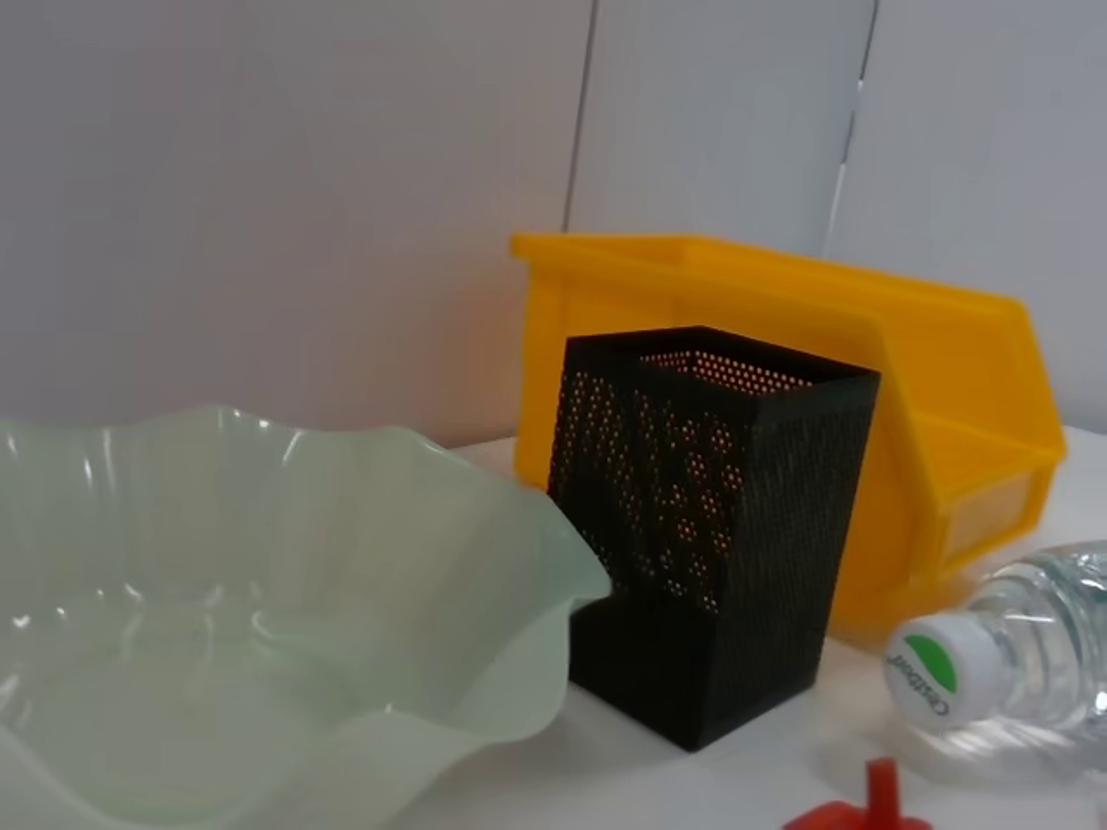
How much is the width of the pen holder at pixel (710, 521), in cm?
9.0
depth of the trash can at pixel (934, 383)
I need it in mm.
481
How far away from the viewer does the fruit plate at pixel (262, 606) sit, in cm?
35.0
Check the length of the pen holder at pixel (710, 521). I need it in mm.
134
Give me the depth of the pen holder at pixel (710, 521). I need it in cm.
29.2
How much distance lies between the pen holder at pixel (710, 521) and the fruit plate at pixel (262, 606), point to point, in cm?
15.4
